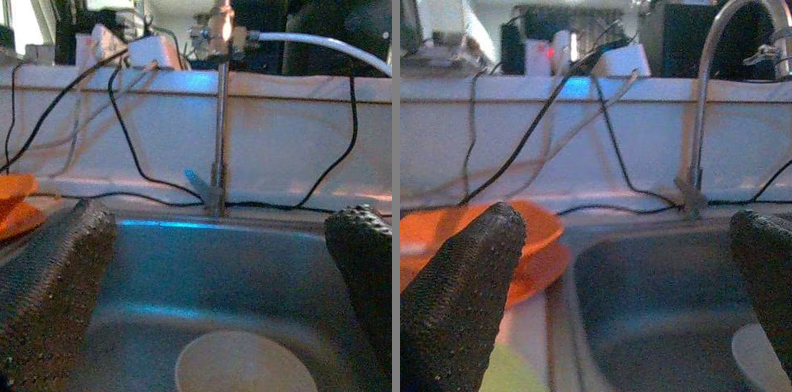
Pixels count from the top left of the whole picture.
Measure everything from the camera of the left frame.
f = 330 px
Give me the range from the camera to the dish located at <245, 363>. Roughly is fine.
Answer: Looks like 41 cm.
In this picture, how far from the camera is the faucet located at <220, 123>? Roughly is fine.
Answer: 51 cm.
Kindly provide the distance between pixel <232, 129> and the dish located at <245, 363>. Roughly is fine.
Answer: Just about 35 cm.
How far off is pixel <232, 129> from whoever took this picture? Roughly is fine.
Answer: It's roughly 55 cm from the lens.
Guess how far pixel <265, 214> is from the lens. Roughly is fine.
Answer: It's about 56 cm away.
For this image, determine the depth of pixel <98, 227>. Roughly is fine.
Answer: Roughly 9 cm from the viewpoint.
